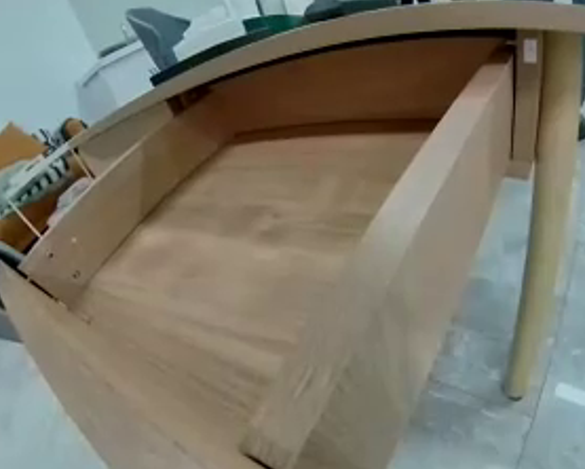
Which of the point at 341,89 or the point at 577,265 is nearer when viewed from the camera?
the point at 341,89

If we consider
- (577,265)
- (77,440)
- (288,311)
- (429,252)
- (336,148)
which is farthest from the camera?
(77,440)

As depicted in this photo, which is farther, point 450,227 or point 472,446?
point 472,446

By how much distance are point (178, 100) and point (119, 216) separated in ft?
0.647

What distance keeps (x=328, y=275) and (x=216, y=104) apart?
0.335m

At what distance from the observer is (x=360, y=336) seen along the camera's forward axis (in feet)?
0.239

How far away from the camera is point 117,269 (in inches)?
9.37

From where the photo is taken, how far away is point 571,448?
24.6cm

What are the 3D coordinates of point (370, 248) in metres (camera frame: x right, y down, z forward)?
(0.022, 0.003, 0.093)

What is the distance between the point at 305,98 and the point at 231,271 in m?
0.229

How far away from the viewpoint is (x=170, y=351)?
15.5cm

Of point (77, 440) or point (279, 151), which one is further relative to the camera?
point (77, 440)

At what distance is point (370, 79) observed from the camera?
0.282 metres

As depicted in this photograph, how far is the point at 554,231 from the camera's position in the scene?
235 mm

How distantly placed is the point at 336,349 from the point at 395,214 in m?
0.049

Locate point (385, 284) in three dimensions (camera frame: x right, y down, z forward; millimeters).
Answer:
(24, 12, 81)

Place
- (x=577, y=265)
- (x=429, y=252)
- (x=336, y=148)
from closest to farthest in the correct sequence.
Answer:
1. (x=429, y=252)
2. (x=336, y=148)
3. (x=577, y=265)

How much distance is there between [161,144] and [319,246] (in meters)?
0.210

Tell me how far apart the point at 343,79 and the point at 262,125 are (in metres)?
0.123

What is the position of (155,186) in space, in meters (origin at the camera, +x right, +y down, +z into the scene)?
(-0.118, -0.045, 0.289)

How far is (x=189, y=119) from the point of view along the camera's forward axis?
0.389m

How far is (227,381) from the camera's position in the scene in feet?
0.432

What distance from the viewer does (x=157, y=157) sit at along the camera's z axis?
11.43 inches
